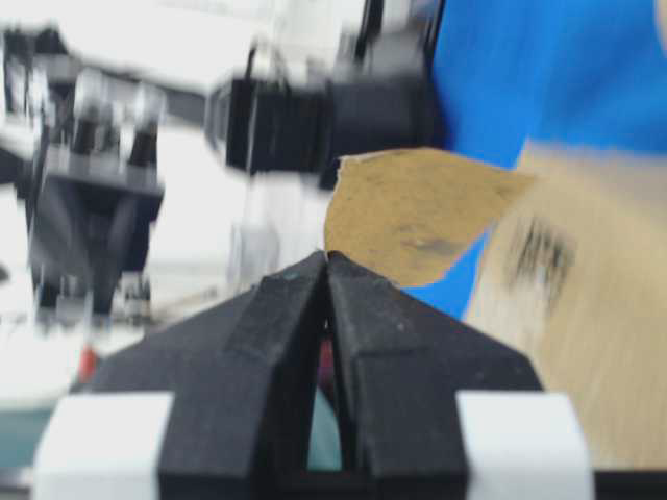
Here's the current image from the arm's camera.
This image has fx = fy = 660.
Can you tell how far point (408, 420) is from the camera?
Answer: 6.4 centimeters, roughly.
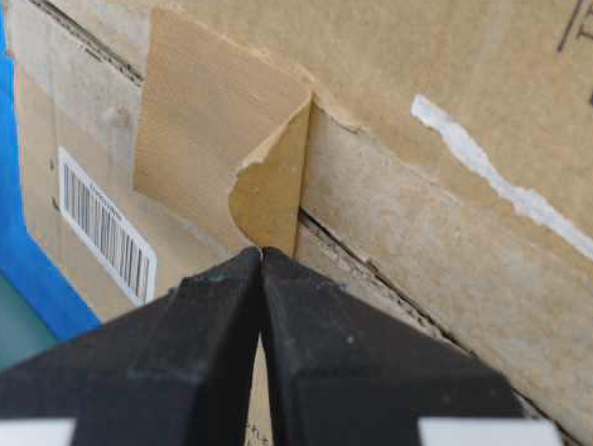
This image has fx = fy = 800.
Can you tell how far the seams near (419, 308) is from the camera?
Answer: 12.0 centimeters, roughly.
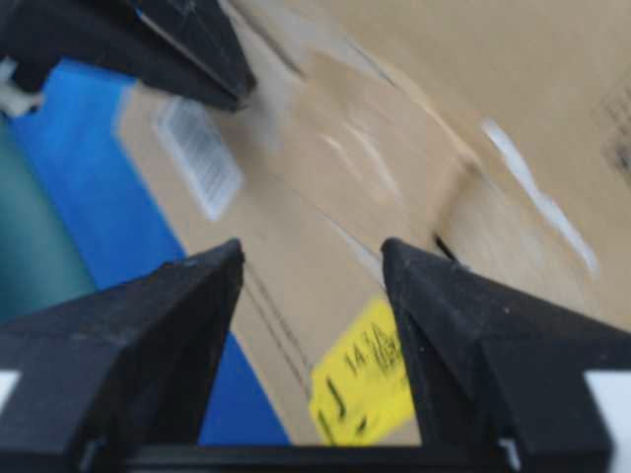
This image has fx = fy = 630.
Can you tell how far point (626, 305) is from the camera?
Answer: 14.4 centimeters, roughly.
